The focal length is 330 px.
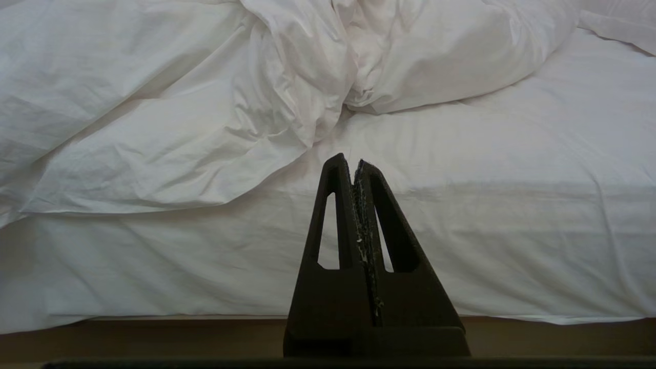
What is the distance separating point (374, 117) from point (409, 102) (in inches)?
1.92

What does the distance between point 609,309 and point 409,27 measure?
1.565ft

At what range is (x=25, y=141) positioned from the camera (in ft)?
1.124

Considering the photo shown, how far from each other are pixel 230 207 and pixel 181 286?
15.5 centimetres

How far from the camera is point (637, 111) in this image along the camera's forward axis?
46.9 cm

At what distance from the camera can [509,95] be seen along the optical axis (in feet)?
1.625

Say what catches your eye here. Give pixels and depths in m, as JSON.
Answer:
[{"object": "bed", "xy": [462, 257], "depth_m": 0.410}]

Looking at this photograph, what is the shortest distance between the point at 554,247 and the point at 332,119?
311 mm

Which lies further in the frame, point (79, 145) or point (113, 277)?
point (113, 277)

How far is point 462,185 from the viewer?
37.8 cm

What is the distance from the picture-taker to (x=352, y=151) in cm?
40.1

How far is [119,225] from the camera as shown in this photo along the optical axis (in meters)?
0.407

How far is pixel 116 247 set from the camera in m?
0.425

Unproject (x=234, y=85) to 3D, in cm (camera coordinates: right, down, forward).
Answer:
(-10.7, -11.7, 37.9)

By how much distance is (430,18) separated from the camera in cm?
40.2

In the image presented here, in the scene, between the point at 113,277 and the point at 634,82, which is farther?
the point at 634,82

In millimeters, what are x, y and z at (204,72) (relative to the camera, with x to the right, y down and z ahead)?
(-151, -142, 405)

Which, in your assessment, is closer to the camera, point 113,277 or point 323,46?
point 323,46
